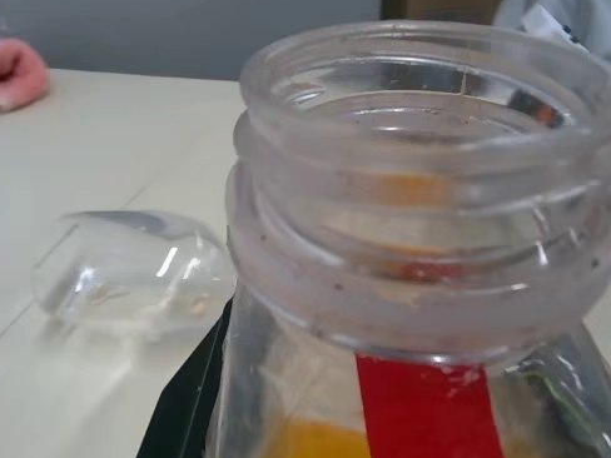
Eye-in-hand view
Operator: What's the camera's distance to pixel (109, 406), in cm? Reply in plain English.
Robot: About 23.3 cm from the camera.
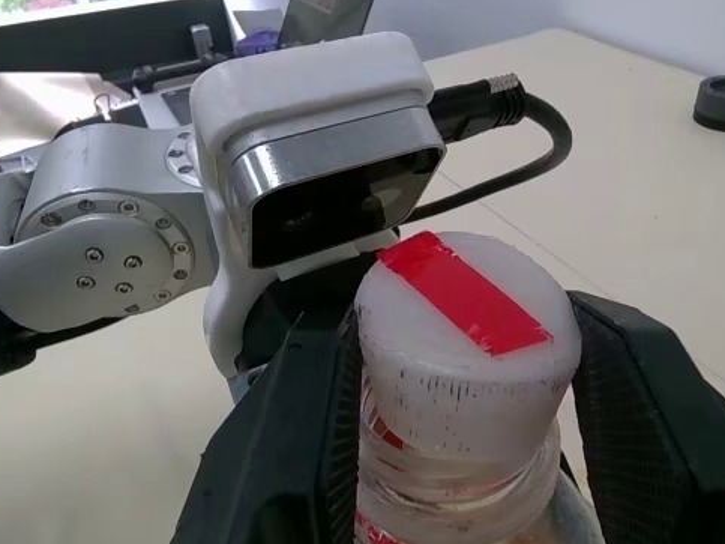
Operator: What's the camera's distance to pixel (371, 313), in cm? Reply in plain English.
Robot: About 8.7 cm from the camera.
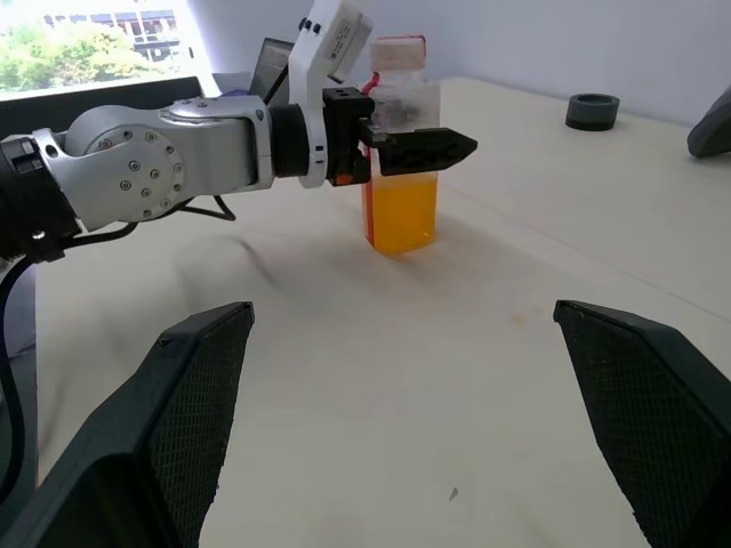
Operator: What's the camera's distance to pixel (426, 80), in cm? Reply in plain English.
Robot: About 31.4 cm from the camera.
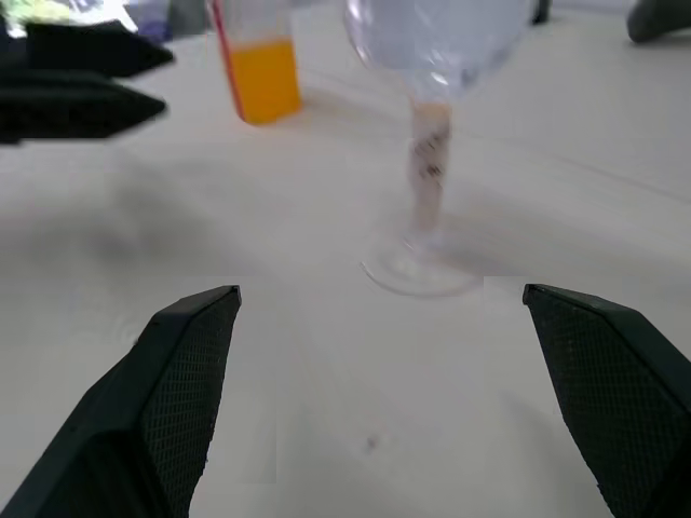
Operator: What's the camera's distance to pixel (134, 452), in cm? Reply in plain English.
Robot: About 5.6 cm from the camera.
